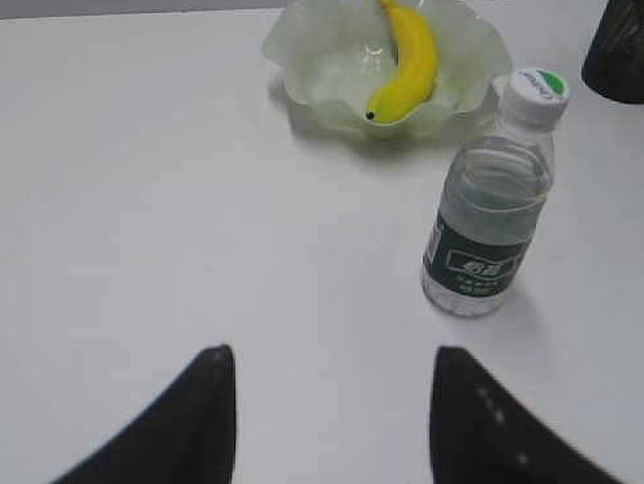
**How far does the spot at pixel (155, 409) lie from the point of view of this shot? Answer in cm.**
9.4cm.

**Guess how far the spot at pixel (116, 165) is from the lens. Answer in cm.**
51.7cm.

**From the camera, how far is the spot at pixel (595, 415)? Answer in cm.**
38.9cm.

